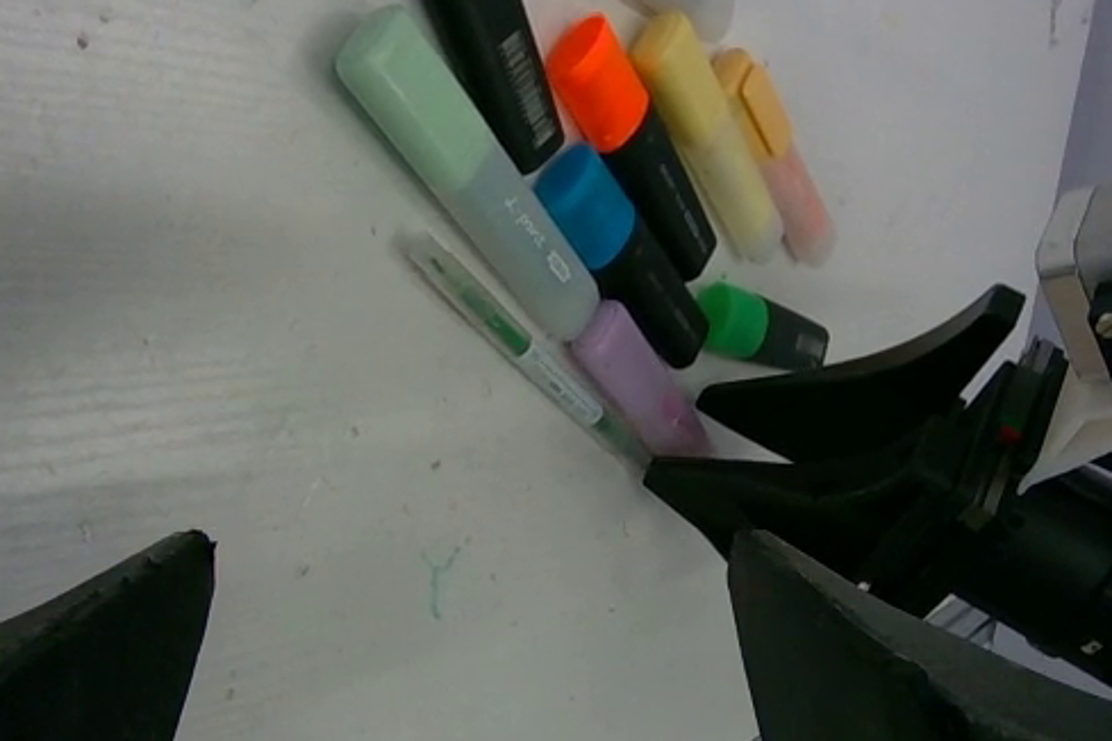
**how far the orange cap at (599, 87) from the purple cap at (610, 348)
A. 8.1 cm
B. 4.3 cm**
A

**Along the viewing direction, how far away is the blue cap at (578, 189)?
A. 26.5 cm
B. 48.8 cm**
A

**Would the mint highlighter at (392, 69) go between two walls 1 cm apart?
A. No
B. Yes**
A

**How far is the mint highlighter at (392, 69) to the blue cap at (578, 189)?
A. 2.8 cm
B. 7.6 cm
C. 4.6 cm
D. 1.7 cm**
B

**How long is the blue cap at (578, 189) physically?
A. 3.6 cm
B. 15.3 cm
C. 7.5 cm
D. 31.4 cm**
A

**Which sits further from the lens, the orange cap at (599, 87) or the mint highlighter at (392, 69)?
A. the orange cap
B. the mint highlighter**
A

